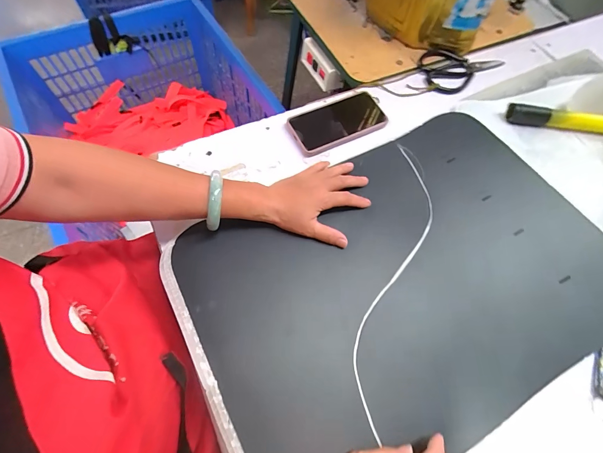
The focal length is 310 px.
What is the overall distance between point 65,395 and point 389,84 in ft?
2.024

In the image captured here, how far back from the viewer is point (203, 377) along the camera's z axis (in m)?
0.341

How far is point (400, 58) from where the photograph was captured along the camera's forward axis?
0.591m

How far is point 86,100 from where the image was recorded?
42.31 inches

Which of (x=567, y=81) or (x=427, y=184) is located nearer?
(x=427, y=184)

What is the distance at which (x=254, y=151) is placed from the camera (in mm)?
477

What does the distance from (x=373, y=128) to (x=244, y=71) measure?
589 mm

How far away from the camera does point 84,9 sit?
131.1cm

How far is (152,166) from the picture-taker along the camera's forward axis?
33.0 cm

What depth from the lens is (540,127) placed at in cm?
50.1

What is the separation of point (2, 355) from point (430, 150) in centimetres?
53.2

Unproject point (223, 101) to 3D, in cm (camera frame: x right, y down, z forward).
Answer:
(-31.1, -49.9, 121.8)

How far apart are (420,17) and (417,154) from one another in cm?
29.2

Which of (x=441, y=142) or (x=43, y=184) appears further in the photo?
(x=441, y=142)

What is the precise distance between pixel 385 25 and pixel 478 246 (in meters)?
0.488

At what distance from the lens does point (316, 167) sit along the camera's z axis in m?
0.456

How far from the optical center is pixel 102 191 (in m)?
0.298

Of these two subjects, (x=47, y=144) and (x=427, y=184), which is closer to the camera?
(x=47, y=144)

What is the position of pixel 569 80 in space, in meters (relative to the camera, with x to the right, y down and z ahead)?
(0.477, -0.259, 0.543)

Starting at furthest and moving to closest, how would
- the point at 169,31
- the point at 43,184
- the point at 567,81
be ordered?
the point at 169,31, the point at 567,81, the point at 43,184

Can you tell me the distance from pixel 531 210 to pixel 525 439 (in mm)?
282

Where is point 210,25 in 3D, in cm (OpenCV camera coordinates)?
(-29.1, -64.4, 98.2)

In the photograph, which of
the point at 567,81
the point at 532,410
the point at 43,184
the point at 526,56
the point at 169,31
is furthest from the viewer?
the point at 169,31
